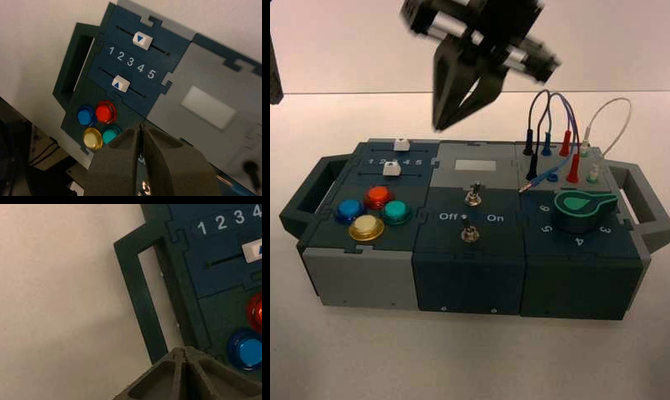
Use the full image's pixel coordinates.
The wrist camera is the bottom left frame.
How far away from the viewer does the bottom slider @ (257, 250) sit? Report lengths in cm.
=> Approximately 23.3 cm.
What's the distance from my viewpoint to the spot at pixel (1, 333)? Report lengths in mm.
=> Approximately 335 mm.
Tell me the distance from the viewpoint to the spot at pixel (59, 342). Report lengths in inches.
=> Approximately 13.3 in.
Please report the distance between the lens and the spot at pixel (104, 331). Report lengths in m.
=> Approximately 0.337 m.
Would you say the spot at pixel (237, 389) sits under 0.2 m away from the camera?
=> Yes.
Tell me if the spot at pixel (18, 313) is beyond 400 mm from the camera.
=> No.
